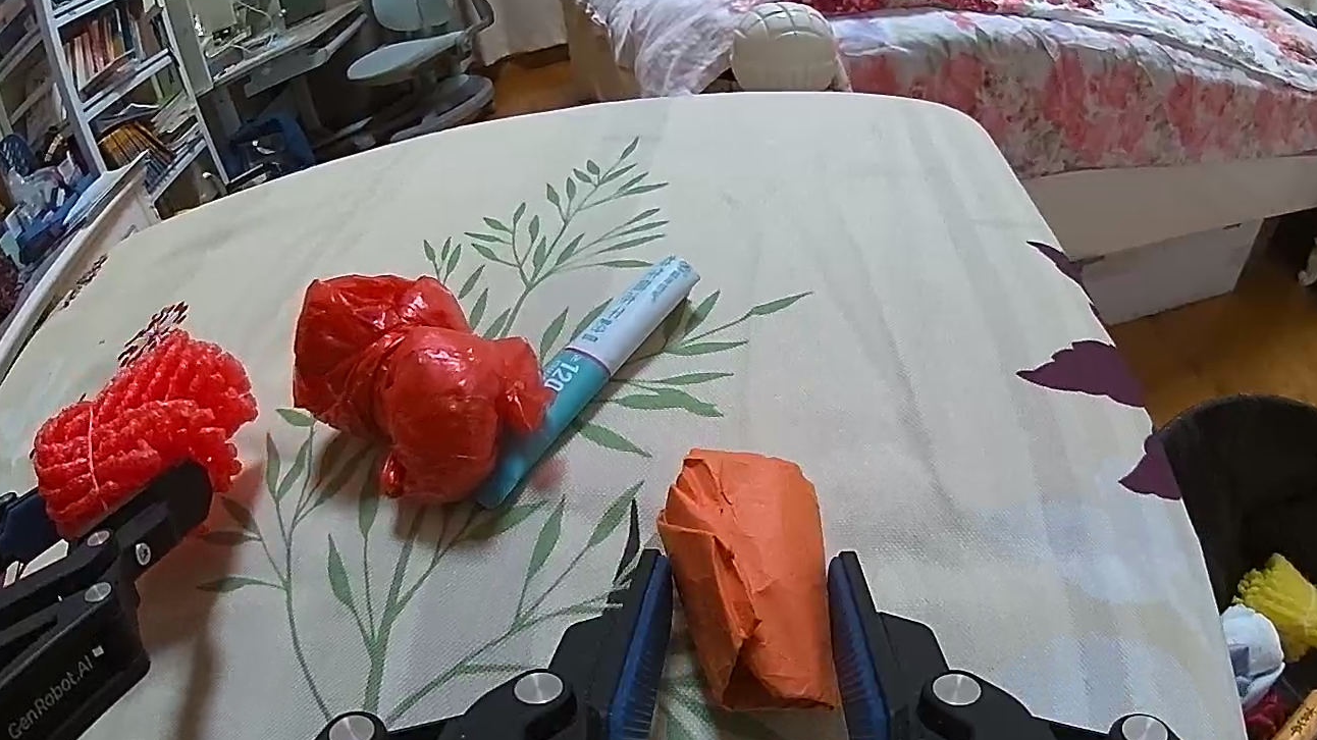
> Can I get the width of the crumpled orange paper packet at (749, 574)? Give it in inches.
The crumpled orange paper packet at (749, 574): about 1.1 inches.
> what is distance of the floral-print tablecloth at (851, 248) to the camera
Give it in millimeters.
I'd estimate 216 millimeters.
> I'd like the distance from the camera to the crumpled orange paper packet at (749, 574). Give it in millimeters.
About 104 millimeters.
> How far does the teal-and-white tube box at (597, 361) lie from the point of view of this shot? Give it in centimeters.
Roughly 16.7 centimeters.
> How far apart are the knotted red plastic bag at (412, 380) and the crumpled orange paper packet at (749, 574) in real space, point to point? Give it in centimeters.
Looks like 9.0 centimeters.
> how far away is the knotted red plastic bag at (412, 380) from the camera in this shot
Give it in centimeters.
13.1 centimeters or so.
